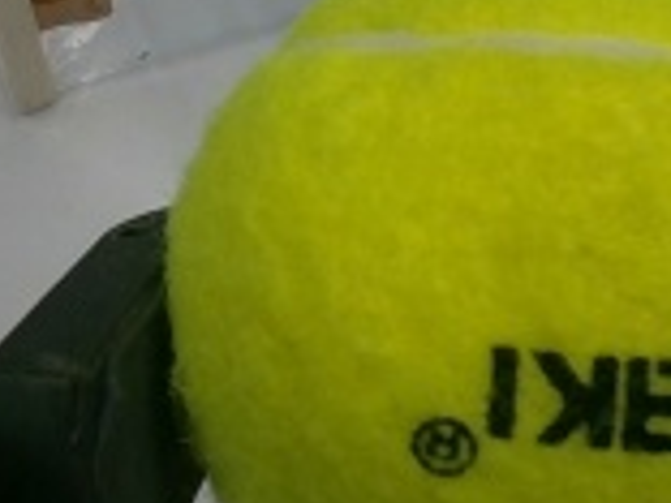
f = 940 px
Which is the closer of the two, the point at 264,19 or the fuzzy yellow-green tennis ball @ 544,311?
The fuzzy yellow-green tennis ball @ 544,311.
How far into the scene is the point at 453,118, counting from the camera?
6.3 cm.
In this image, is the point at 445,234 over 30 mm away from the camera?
Yes.
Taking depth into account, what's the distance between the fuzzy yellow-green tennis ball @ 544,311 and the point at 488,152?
1.1 cm.
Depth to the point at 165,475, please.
8.2 cm.
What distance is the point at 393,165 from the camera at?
6.3 cm.
